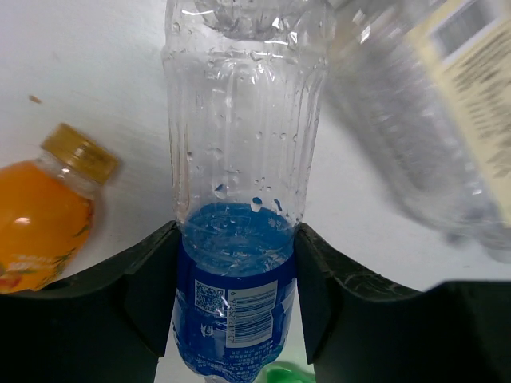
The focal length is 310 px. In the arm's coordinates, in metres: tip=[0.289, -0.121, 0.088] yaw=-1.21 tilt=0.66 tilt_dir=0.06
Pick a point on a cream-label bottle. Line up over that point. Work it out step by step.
Cream-label bottle: pixel (467, 76)
Going straight down, the gripper lands at: (238, 229)
Gap right in the image: about 0.116 m
Gap up in the image: about 0.072 m
Image right, in the arm's axes = (cos(yaw), sin(yaw)) = (cos(-1.21), sin(-1.21)) = (0.353, -0.936)
Image up, in the arm's axes = (-sin(yaw), cos(yaw)) = (0.936, 0.353)
Move = gap right * image right + gap up * image up = 0.116 * (0.353, -0.936) + 0.072 * (0.936, 0.353) = (0.108, -0.083) m
New position = tip + move = (0.289, -0.121) + (0.108, -0.083) = (0.397, -0.204) m
Distance to move = sqrt(0.108^2 + (-0.083)^2) = 0.136 m
Lined up already (within 0.02 m)? 0.136 >= 0.02, so no
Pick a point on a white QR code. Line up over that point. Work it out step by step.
White QR code: pixel (209, 298)
Going straight down, the gripper lands at: (238, 229)
Gap right in the image: about -0.017 m
Gap up in the image: about -0.016 m
Image right, in the arm's axes = (cos(yaw), sin(yaw)) = (cos(-1.21), sin(-1.21)) = (0.353, -0.936)
Image up, in the arm's axes = (-sin(yaw), cos(yaw)) = (0.936, 0.353)
Move = gap right * image right + gap up * image up = -0.017 * (0.353, -0.936) + (-0.016) * (0.936, 0.353) = (-0.021, 0.010) m
New position = tip + move = (0.289, -0.121) + (-0.021, 0.010) = (0.268, -0.111) m
Distance to move = sqrt((-0.021)^2 + 0.010^2) = 0.023 m
Lined up already (within 0.02 m)? 0.023 >= 0.02, so no
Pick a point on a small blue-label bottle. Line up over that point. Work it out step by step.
Small blue-label bottle: pixel (235, 320)
Going straight down, the gripper lands at: (238, 229)
Gap right in the image: about -0.007 m
Gap up in the image: about -0.026 m
Image right, in the arm's axes = (cos(yaw), sin(yaw)) = (cos(-1.21), sin(-1.21)) = (0.353, -0.936)
Image up, in the arm's axes = (-sin(yaw), cos(yaw)) = (0.936, 0.353)
Move = gap right * image right + gap up * image up = -0.007 * (0.353, -0.936) + (-0.026) * (0.936, 0.353) = (-0.027, -0.003) m
New position = tip + move = (0.289, -0.121) + (-0.027, -0.003) = (0.262, -0.124) m
Distance to move = sqrt((-0.027)^2 + (-0.003)^2) = 0.027 m
Lined up already (within 0.02 m)? 0.027 >= 0.02, so no
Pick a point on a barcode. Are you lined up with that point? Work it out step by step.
Barcode: pixel (254, 318)
Going straight down, the gripper lands at: (238, 229)
Gap right in the image: about 0.001 m
Gap up in the image: about -0.027 m
Image right, in the arm's axes = (cos(yaw), sin(yaw)) = (cos(-1.21), sin(-1.21)) = (0.353, -0.936)
Image up, in the arm's axes = (-sin(yaw), cos(yaw)) = (0.936, 0.353)
Move = gap right * image right + gap up * image up = 0.001 * (0.353, -0.936) + (-0.027) * (0.936, 0.353) = (-0.025, -0.010) m
New position = tip + move = (0.289, -0.121) + (-0.025, -0.010) = (0.264, -0.131) m
Distance to move = sqrt((-0.025)^2 + (-0.010)^2) = 0.027 m
Lined up (within 0.02 m)? 0.027 >= 0.02, so no
